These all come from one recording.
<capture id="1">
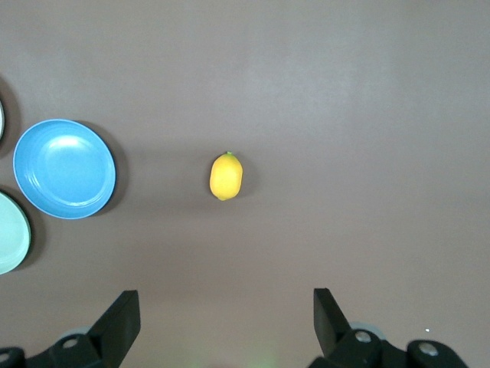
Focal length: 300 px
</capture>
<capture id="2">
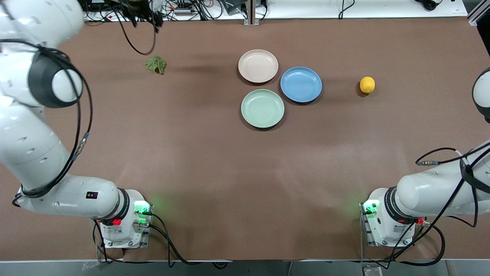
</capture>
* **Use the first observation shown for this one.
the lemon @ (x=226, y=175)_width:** 2.4 inches.
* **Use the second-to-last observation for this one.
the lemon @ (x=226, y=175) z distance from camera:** 21.2 inches.
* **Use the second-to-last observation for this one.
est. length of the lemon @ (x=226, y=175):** 3.7 inches.
